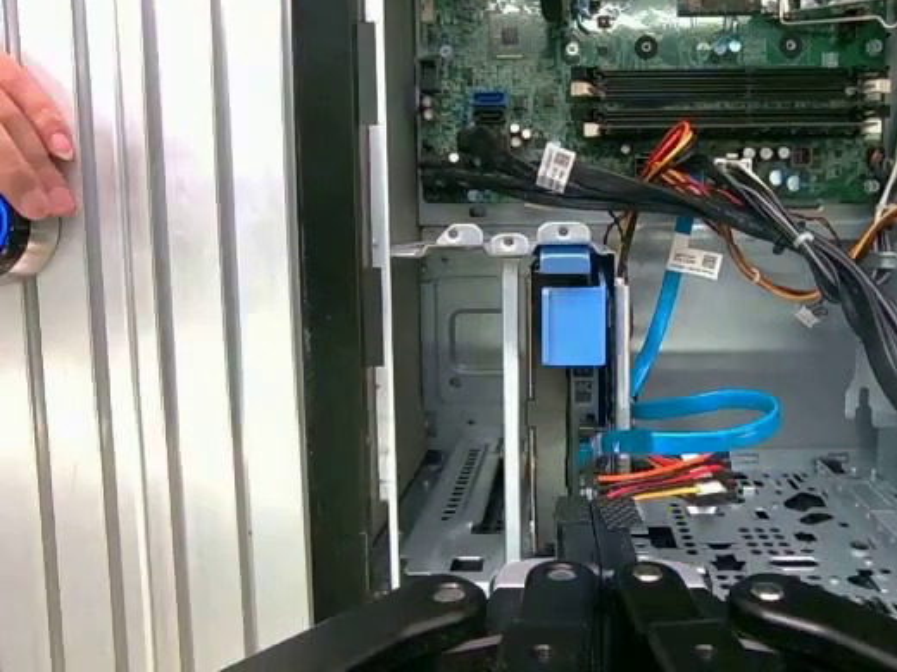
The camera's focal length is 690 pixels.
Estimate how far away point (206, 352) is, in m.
0.394
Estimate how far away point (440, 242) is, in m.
0.224
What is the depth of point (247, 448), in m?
0.397
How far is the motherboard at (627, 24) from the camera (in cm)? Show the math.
Real size: about 24.0 cm
Endpoints: (420, 24), (882, 24)
Size in pixels = 882 - 420 = 462 px
Distance = focal length * real size / size in pixels = 690 * 24.0 / 462 = 35.8 cm
